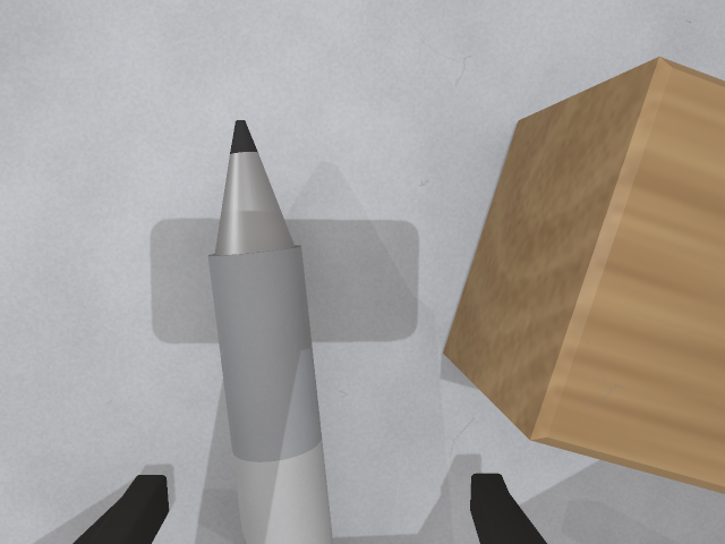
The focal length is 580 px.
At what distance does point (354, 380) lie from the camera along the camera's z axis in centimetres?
13.2

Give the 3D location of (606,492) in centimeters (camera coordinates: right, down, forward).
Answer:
(5.9, 5.4, 14.0)

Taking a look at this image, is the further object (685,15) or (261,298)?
(685,15)

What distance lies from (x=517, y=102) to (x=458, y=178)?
0.021 metres

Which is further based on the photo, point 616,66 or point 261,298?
point 616,66

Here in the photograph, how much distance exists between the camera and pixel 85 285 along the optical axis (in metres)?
0.124

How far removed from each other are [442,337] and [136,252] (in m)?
0.070

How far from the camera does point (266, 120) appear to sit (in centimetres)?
12.4

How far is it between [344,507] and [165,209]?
0.079m

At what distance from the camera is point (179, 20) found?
0.396 feet

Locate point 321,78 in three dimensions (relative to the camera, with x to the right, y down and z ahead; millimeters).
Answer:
(-9, -42, 125)

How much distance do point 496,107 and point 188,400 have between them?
0.095m

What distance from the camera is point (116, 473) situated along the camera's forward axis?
5.06 inches

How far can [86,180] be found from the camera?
0.400 ft

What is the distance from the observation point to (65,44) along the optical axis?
0.391 ft

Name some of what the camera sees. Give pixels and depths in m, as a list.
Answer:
- marker (267, 360): 0.110 m
- cube (610, 277): 0.078 m

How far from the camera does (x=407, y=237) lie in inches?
5.11
